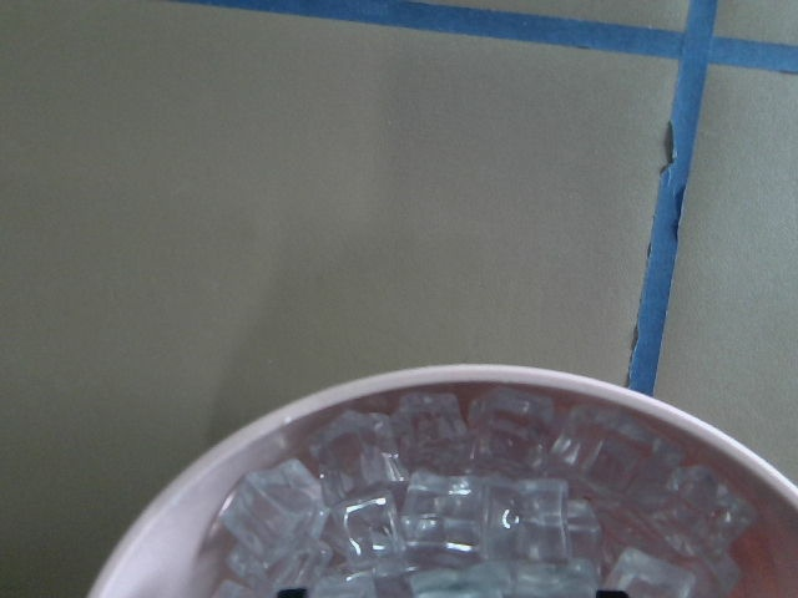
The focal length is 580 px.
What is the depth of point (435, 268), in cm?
22.4
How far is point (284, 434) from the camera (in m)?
0.17
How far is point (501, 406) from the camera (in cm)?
17.6
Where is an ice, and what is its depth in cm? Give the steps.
Location: (355, 451)
Edges: (344, 413), (367, 491)
Span in the image = √((367 − 344)² + (491 − 413)²) = 81 px
Physical span ≈ 2.5 cm
Distance = focal length × physical span / span in the image = 580 × 2.5 / 81 = 17.9 cm
